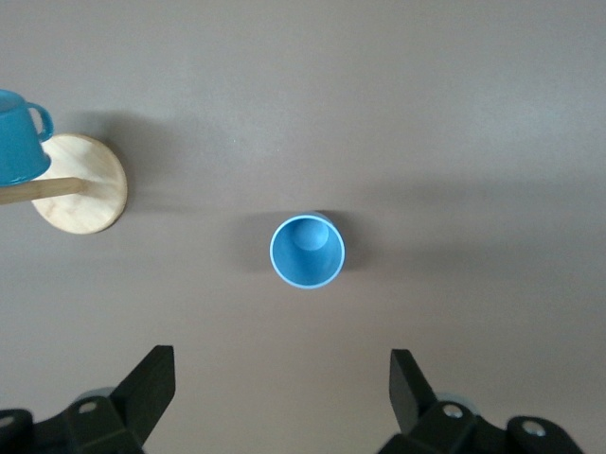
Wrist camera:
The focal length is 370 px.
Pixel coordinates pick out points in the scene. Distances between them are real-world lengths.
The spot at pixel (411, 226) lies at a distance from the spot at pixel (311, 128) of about 181 millimeters.
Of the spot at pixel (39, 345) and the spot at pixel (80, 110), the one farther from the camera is the spot at pixel (39, 345).
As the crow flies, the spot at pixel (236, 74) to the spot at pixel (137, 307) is 346 millimeters.
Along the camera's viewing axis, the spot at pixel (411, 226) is 478 millimeters out.
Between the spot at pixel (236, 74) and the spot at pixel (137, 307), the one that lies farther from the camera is the spot at pixel (137, 307).
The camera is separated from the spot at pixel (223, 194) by 481 millimeters.
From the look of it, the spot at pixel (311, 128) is 458 millimeters from the camera.
